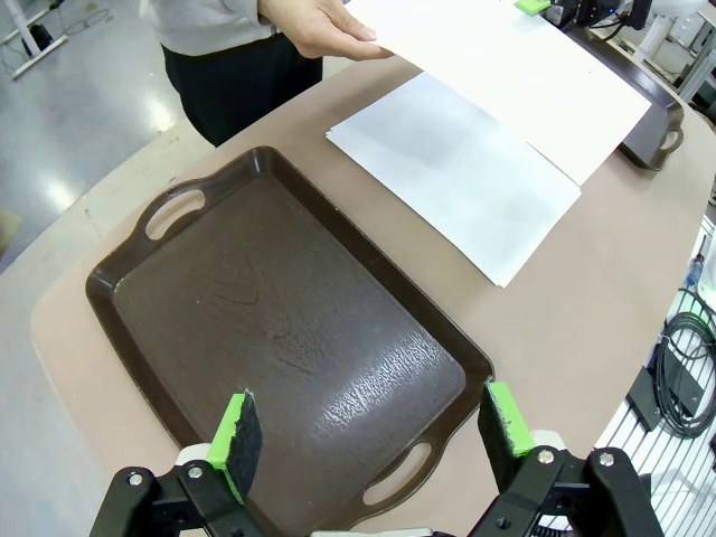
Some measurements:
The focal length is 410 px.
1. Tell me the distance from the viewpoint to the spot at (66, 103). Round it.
166 centimeters
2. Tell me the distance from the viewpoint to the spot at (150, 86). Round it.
170 centimeters
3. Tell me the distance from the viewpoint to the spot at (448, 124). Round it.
54 centimeters
